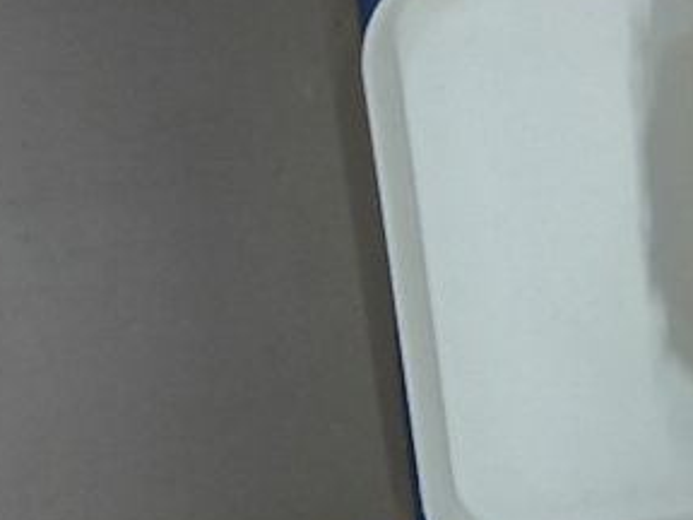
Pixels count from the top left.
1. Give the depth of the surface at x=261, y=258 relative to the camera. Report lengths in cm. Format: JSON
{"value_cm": 37.9}
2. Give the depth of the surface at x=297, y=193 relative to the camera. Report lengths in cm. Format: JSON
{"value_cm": 37.0}
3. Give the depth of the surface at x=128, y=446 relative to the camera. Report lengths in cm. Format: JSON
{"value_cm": 40.5}
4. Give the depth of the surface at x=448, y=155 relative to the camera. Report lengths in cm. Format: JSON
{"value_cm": 36.1}
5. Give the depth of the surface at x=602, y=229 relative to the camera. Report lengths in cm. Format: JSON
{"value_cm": 36.8}
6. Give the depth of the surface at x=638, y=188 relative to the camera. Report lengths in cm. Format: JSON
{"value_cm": 36.2}
